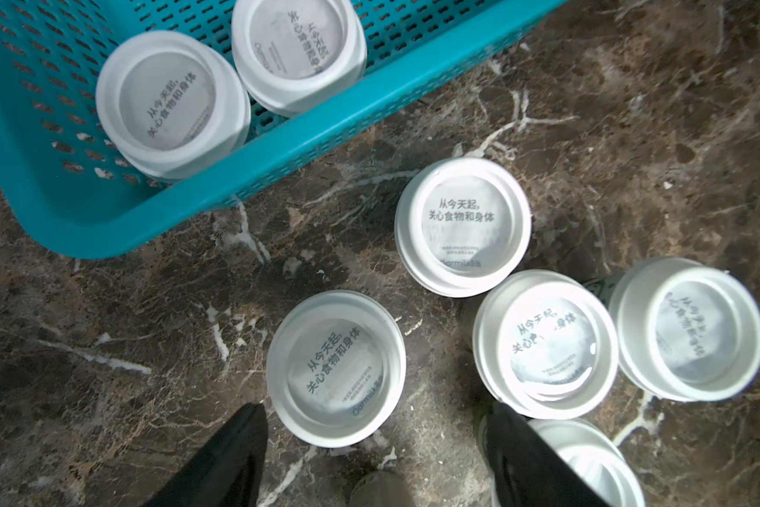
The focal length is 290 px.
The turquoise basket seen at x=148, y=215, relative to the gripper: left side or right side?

left

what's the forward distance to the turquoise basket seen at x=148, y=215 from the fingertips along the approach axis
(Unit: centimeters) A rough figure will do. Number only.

5

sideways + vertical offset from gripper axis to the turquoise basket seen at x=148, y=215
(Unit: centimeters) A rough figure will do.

left by 9, then up by 5

